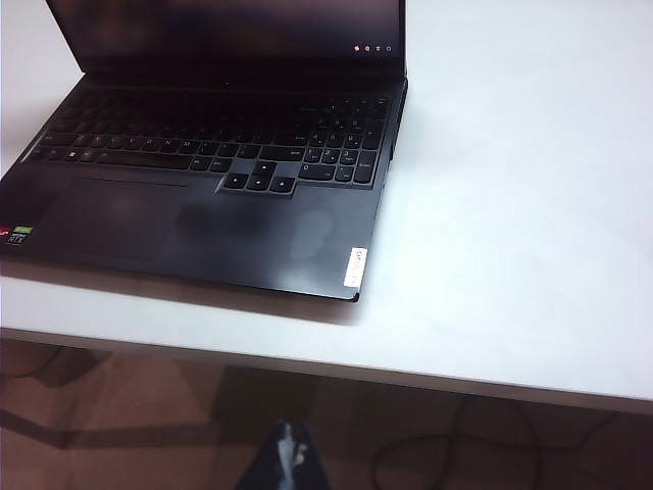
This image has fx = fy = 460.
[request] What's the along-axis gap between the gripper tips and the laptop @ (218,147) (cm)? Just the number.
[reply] 33.8
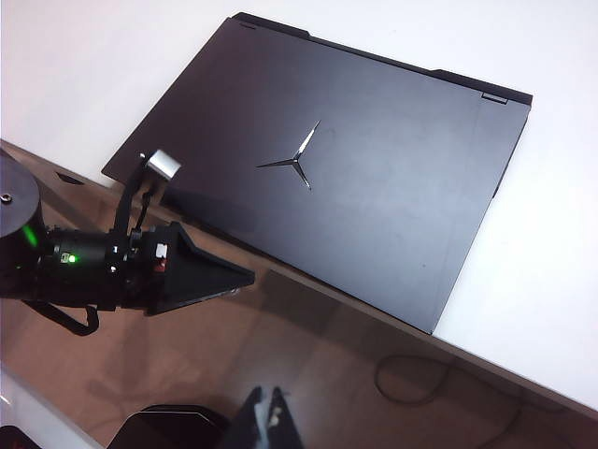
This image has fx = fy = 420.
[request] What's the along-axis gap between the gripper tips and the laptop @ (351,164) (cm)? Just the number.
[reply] 31.9
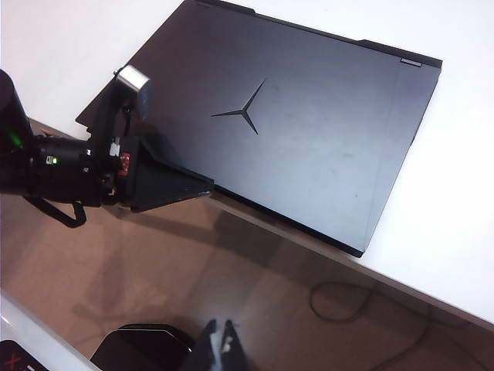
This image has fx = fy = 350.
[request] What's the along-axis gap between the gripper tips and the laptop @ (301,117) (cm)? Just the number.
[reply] 32.4
